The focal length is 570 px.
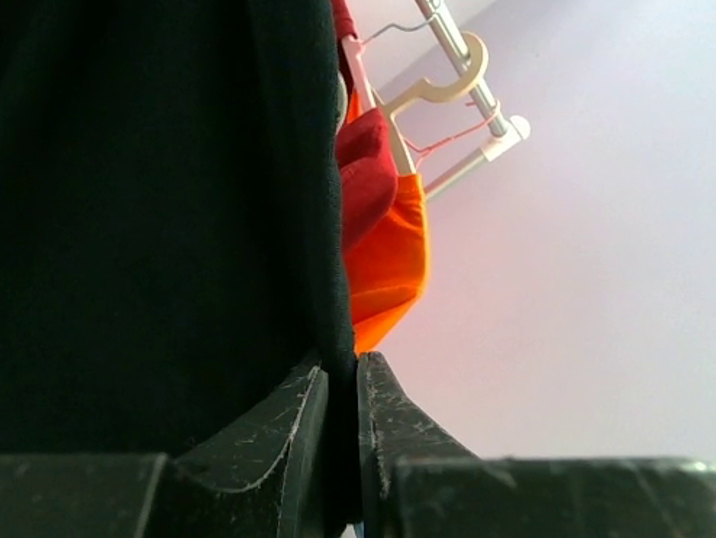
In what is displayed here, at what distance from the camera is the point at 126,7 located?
17.7 centimetres

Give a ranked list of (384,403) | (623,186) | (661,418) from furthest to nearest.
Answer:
(623,186) > (661,418) > (384,403)

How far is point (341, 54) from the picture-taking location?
53.5 centimetres

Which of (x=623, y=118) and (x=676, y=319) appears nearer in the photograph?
(x=676, y=319)

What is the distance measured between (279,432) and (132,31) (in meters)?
0.14

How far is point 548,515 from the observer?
0.100ft

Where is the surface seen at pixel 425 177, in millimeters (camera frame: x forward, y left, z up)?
(800, -95, 127)

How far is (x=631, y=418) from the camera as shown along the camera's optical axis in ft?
2.33

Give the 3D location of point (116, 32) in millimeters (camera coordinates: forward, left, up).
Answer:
(179, 74, 73)

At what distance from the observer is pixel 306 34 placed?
15.3 centimetres

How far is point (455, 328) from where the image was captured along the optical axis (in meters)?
0.82

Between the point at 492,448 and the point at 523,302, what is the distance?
0.686ft

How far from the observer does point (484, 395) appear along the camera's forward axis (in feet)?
2.59

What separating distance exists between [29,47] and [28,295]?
7.5 cm

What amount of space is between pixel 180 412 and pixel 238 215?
0.06 meters

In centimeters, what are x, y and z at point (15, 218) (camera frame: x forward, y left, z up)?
(17.7, 10.6, 1.6)

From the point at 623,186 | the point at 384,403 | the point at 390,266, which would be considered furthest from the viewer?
the point at 623,186

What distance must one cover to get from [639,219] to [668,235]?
1.64 inches

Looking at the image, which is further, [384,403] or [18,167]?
[18,167]

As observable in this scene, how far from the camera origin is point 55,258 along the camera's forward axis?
0.582 feet

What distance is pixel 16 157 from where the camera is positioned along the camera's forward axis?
0.18 m

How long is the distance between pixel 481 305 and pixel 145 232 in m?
0.69

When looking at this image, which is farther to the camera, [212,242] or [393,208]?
[393,208]
